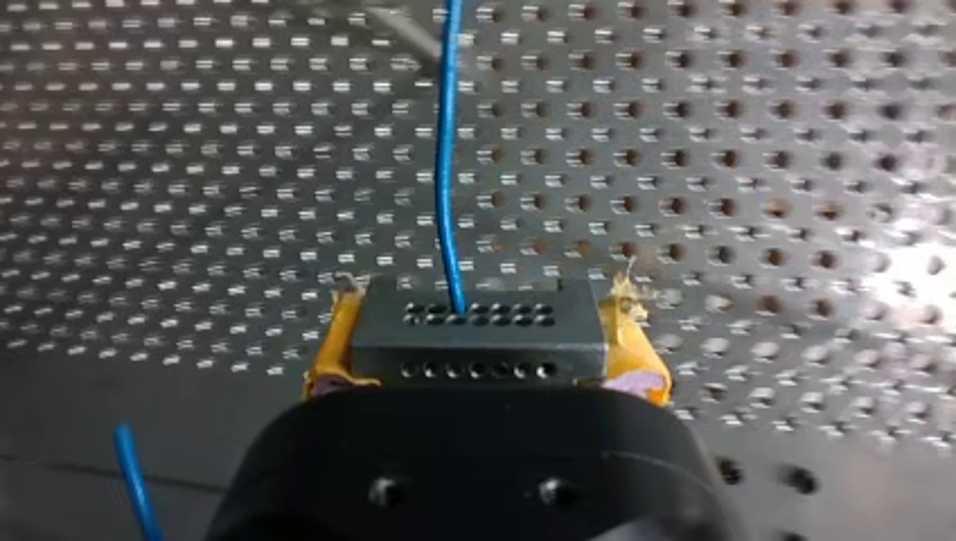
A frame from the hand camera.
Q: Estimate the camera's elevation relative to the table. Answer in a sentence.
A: It's 0.301 metres up.
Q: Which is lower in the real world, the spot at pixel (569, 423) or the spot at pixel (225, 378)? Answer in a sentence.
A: It's the spot at pixel (225, 378).
